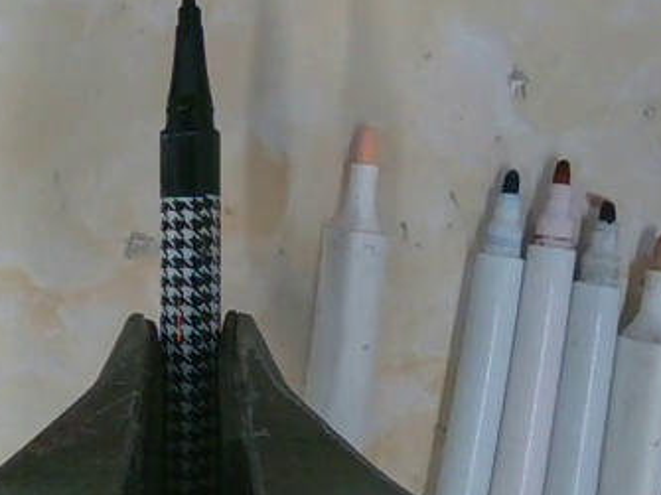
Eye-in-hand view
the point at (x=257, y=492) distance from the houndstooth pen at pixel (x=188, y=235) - 5.4 cm
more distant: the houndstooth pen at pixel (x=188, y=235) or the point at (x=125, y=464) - the houndstooth pen at pixel (x=188, y=235)
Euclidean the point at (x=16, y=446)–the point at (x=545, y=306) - 11.5 cm
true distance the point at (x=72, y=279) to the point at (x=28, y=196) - 2.1 cm
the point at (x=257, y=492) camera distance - 7.8 cm
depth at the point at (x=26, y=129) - 18.1 cm
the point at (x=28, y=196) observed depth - 18.1 cm
